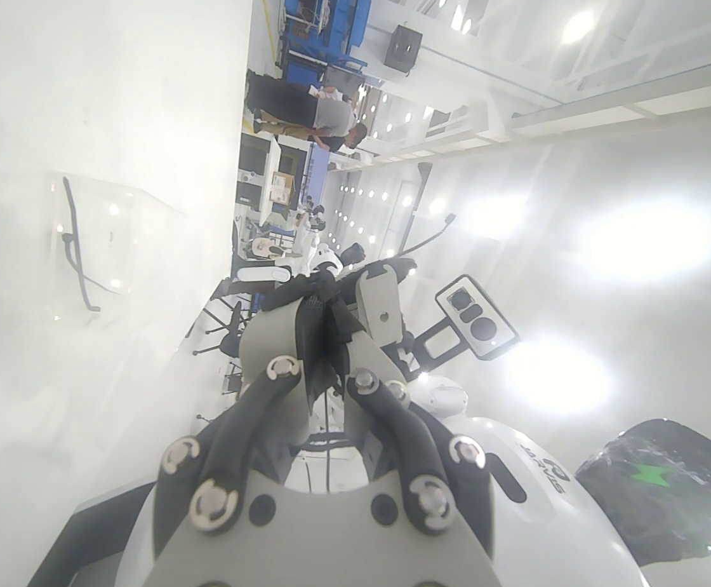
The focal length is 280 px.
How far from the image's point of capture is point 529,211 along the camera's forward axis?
455.4cm

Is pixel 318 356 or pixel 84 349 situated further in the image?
pixel 84 349

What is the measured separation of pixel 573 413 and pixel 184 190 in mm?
4664

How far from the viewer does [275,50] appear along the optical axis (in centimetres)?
445.0

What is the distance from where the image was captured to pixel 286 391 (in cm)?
8.5

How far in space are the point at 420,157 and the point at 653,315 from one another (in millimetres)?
4846

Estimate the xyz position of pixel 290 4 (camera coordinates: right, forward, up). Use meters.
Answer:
(-0.982, 4.268, 4.173)

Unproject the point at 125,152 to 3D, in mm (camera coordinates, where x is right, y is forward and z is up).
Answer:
(-186, 217, 112)

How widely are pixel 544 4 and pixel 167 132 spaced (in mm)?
6289

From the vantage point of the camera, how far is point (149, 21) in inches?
9.05

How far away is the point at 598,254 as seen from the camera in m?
3.808

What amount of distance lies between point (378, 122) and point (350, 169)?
3.567 feet

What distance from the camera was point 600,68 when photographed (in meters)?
4.125

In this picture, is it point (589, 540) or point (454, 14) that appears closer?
point (589, 540)

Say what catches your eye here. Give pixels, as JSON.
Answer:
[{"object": "clear flat tray", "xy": [123, 204]}, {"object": "spare black zip tie", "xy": [76, 248]}]

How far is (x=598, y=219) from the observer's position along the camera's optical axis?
12.743ft

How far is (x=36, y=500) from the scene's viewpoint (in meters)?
0.163

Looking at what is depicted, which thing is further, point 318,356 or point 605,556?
point 605,556
